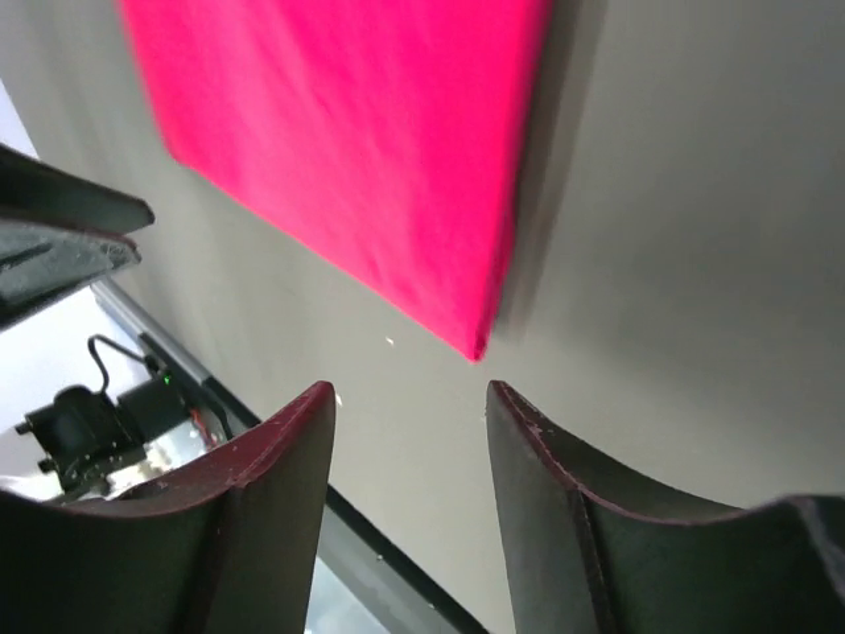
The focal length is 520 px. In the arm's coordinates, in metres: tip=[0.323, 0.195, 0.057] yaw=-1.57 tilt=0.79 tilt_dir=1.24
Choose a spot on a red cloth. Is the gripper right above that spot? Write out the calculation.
Red cloth: pixel (359, 122)
Where the gripper would land: (491, 332)
Offset right in the image ~ -0.053 m
Offset up in the image ~ 0.058 m
Image right, in the arm's axes = (cos(yaw), sin(yaw)) = (cos(-1.57), sin(-1.57)) = (0.001, -1.000)
Image up, in the arm's axes = (-sin(yaw), cos(yaw)) = (1.000, 0.001)
Move = offset right * image right + offset up * image up = -0.053 * (0.001, -1.000) + 0.058 * (1.000, 0.001) = (0.058, 0.053) m
Target = tip + move = (0.323, 0.195) + (0.058, 0.053) = (0.381, 0.248) m
Length of the move = sqrt(0.058**2 + 0.053**2) = 0.079 m
Lined up (within 0.02 m)? 0.079 >= 0.02, so no
